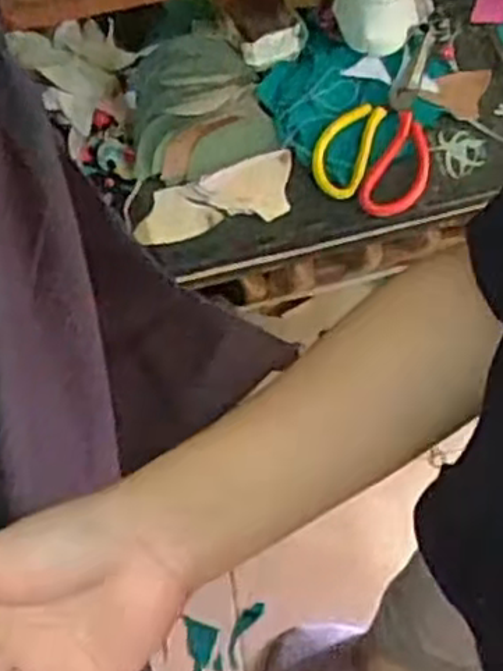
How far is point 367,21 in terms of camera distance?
844 millimetres

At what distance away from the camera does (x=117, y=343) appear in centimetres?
96.3

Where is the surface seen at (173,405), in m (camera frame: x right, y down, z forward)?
(-0.092, 0.082, 1.113)

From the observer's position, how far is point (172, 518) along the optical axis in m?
0.381

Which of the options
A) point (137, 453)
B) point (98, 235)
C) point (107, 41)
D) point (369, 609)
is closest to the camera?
point (98, 235)

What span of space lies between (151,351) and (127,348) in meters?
0.036

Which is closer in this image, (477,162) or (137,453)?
(477,162)

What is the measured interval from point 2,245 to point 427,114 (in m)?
0.438

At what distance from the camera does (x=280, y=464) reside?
15.32 inches

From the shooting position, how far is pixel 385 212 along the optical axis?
0.834 meters

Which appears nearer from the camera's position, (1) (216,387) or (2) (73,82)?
(2) (73,82)

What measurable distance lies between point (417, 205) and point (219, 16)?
0.299m

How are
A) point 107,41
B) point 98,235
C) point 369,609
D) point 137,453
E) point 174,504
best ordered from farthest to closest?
point 369,609, point 137,453, point 107,41, point 98,235, point 174,504

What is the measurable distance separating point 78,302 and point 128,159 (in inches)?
7.99

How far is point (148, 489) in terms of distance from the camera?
0.381m

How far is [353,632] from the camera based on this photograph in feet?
4.230

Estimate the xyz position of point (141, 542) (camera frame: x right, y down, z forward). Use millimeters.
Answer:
(-43, 81, 378)

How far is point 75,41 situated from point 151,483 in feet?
2.226

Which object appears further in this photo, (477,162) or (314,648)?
(314,648)

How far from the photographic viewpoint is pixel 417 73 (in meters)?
0.871

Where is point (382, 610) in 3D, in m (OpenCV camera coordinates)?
(0.168, 0.344, 1.183)

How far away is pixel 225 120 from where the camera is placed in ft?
2.761

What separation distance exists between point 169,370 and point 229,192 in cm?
27.2
